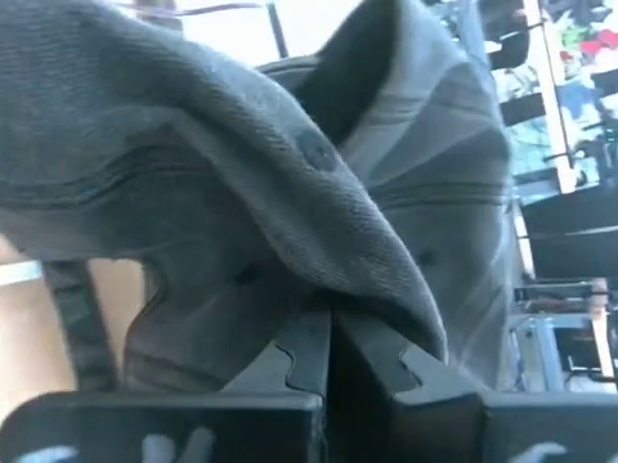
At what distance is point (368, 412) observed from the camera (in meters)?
0.07

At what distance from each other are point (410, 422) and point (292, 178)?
0.160 ft

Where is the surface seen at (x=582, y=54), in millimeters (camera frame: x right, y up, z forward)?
(1574, 1021, 2476)

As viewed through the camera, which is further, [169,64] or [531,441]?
[169,64]

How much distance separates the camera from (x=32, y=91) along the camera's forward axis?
85 mm

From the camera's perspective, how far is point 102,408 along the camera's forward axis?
0.113 feet

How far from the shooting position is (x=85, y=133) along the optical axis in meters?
0.09

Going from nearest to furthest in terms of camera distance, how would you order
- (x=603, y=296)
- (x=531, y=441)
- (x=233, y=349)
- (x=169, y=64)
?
1. (x=531, y=441)
2. (x=169, y=64)
3. (x=233, y=349)
4. (x=603, y=296)

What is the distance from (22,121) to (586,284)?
12.634 ft

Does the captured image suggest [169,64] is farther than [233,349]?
No

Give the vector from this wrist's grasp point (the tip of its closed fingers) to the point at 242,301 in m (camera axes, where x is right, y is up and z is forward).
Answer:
(-0.023, 0.000, 0.005)

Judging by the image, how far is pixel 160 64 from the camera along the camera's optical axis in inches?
3.24

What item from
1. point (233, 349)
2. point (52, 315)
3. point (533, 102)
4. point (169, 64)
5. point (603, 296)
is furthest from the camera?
point (603, 296)

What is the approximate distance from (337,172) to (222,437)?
58 millimetres

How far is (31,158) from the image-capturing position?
0.09 m

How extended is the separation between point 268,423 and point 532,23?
2783mm

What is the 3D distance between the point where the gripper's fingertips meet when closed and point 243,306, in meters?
0.02

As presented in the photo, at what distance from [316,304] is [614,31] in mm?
3143

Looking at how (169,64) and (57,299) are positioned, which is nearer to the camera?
(169,64)

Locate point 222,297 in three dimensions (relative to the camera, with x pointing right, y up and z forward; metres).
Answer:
(-0.024, -0.019, 0.116)

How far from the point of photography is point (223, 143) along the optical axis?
0.09 metres

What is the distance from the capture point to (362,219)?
0.276 ft

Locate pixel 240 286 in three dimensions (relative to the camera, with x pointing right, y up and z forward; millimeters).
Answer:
(-19, -15, 114)

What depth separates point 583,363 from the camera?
2818 mm

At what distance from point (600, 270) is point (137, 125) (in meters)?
4.51

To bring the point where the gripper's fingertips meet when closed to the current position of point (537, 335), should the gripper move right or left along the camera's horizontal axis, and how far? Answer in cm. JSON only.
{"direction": "right", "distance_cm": 153.2}

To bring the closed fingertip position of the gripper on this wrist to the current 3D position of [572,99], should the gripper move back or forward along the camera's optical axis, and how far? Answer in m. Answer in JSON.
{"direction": "forward", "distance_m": 2.250}
